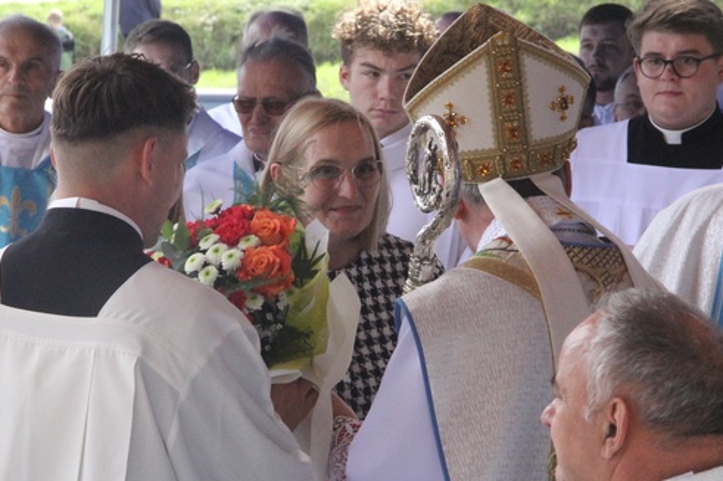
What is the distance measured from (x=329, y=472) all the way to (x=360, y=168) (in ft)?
3.90

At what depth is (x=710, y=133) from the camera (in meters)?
5.61

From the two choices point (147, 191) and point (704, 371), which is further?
point (147, 191)

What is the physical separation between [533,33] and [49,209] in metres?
1.10

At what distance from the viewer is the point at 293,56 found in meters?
5.01

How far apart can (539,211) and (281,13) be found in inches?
164

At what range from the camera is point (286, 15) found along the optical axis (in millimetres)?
6827

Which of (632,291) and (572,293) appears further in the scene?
(572,293)

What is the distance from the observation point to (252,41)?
639 cm

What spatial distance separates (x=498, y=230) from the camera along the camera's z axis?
288cm

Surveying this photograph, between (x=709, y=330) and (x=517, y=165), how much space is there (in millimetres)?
886

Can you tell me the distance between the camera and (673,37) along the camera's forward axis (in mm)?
5080

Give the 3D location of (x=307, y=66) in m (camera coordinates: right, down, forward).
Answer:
(-0.20, -0.63, 5.09)

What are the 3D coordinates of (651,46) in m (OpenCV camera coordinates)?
(1.06, -0.71, 5.14)

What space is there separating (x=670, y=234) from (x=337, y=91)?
41.3ft

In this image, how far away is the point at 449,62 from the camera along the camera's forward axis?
3019 mm

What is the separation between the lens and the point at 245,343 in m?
2.59

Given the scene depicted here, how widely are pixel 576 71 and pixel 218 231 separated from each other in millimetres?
850

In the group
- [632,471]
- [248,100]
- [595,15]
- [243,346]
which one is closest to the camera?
[632,471]

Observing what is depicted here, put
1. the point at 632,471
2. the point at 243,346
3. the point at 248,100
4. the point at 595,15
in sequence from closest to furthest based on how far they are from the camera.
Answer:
the point at 632,471 → the point at 243,346 → the point at 248,100 → the point at 595,15

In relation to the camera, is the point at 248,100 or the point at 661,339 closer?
the point at 661,339

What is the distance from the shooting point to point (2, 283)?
262 cm

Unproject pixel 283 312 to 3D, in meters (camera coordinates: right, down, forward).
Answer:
(-0.16, 0.15, 2.86)
